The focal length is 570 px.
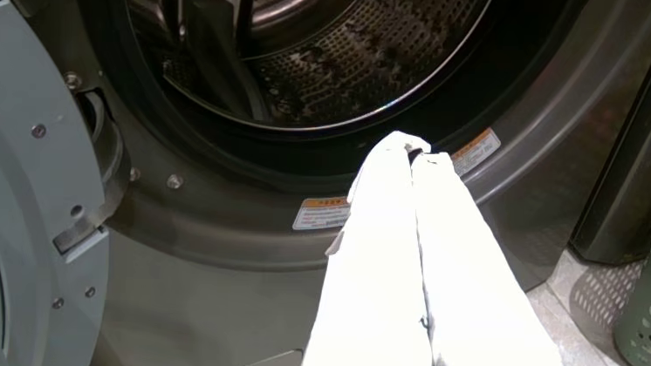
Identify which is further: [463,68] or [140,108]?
[463,68]

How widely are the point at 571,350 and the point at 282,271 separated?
1.580 ft

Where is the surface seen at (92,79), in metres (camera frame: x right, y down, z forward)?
(-0.153, -0.068, 0.387)

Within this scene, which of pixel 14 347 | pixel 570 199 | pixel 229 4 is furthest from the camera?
pixel 229 4

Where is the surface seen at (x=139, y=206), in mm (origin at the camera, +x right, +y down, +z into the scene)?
(-151, 19, 475)

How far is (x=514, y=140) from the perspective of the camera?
0.606 m

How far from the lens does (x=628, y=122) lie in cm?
69.1

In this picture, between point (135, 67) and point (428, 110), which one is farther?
point (428, 110)

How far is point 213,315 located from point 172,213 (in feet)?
0.507

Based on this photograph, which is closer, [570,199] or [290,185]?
[290,185]

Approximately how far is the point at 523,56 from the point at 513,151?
0.332 ft

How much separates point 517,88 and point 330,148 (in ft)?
0.662

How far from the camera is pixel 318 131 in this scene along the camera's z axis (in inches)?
22.64

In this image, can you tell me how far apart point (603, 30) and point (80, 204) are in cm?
49.6

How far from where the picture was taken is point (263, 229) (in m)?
0.547

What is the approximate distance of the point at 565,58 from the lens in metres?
0.567

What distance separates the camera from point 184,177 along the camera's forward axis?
0.486 meters

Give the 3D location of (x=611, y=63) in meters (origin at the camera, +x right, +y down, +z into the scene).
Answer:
(0.293, -0.123, 0.569)

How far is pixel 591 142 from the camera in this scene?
2.074ft

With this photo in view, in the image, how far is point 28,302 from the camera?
0.342 m

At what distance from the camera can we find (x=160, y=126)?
1.448 feet

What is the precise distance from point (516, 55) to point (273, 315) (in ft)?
1.243

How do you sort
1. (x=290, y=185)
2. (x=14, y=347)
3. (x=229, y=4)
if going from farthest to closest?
1. (x=229, y=4)
2. (x=290, y=185)
3. (x=14, y=347)
